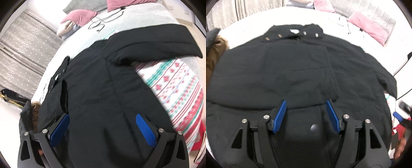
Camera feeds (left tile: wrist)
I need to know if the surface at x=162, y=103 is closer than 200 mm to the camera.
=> yes
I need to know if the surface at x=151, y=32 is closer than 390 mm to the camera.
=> yes
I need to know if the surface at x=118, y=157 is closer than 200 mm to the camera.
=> yes
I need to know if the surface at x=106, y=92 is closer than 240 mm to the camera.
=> yes
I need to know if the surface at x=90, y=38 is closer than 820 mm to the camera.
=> yes
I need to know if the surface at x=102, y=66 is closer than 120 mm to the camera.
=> no
